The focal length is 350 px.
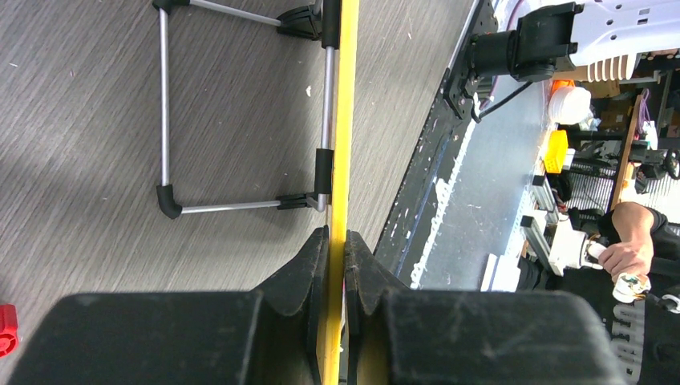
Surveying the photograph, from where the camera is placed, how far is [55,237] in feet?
0.685

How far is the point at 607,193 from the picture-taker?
10.221 feet

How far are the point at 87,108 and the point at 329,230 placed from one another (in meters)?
0.185

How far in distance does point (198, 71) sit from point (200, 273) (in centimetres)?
15.6

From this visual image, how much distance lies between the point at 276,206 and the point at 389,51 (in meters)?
0.233

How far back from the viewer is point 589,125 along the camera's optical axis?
2.899 m

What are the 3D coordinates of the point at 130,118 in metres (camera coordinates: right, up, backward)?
(-0.139, 0.051, -0.229)

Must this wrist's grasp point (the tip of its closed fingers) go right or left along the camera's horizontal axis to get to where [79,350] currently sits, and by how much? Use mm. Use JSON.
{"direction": "left", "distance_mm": 21}

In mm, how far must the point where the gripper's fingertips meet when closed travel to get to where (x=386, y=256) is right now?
325

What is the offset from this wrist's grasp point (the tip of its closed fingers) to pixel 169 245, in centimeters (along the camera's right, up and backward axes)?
(-12.5, -2.0, -10.9)

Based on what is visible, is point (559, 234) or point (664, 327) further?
point (559, 234)

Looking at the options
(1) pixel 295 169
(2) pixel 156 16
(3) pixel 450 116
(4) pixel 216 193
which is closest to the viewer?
(2) pixel 156 16

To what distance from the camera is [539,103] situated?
840 mm

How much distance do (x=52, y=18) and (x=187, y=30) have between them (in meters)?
0.077

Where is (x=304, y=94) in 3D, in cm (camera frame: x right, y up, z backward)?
(-3.3, 9.5, -32.8)

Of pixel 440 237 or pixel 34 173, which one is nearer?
pixel 34 173

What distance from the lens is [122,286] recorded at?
9.41 inches

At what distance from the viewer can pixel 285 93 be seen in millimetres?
313

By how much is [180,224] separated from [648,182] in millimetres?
3605

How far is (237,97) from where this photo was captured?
281 millimetres

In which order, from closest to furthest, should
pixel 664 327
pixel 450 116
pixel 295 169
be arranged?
pixel 295 169 < pixel 450 116 < pixel 664 327

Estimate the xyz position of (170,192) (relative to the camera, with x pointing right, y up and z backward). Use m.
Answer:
(-0.122, 0.001, -0.249)

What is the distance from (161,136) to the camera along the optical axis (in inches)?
9.58

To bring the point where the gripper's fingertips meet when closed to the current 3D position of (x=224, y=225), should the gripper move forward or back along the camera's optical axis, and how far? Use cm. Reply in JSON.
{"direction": "forward", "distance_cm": 13.9}

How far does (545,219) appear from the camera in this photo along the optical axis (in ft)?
3.160

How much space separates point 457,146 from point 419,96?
5.31 inches
